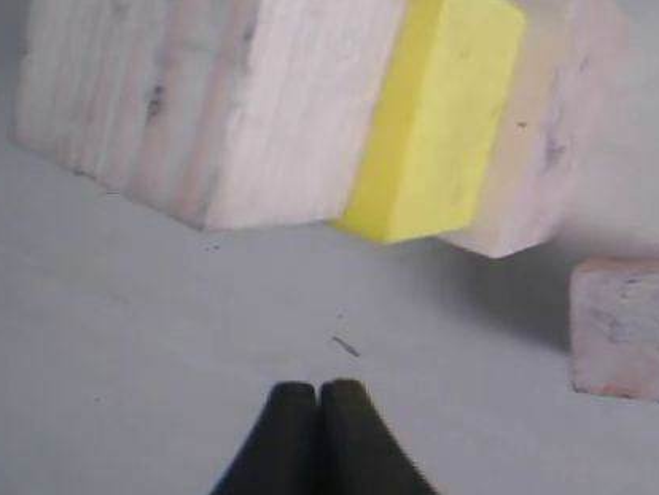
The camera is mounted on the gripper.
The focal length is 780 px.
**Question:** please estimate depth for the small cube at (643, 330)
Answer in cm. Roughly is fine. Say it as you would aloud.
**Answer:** twenty-four centimetres

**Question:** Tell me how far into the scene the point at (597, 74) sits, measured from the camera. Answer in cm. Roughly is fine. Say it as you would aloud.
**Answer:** twenty-five centimetres

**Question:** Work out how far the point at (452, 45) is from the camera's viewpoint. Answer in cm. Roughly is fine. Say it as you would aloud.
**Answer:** seventeen centimetres

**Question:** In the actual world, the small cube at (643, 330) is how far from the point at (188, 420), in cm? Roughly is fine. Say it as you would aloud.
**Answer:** twenty-two centimetres

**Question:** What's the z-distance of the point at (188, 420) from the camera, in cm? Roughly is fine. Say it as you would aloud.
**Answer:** thirty-eight centimetres

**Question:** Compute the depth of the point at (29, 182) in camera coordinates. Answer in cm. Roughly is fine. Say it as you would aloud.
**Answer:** forty-two centimetres

